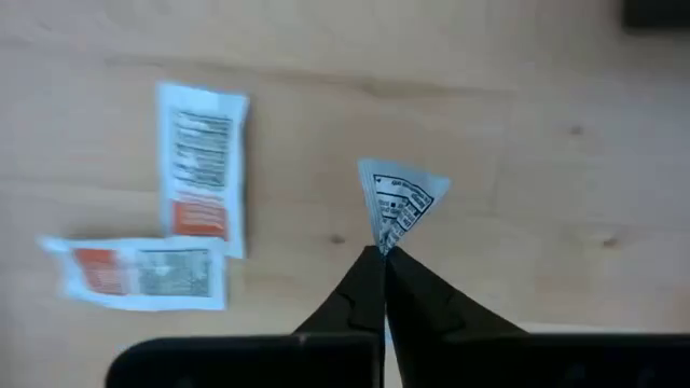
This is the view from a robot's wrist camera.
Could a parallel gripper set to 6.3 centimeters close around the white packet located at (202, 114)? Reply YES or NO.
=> YES
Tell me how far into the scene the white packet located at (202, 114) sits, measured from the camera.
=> The white packet located at (202, 114) sits about 11.4 centimeters away.
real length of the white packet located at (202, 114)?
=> Maybe 5.1 centimeters.
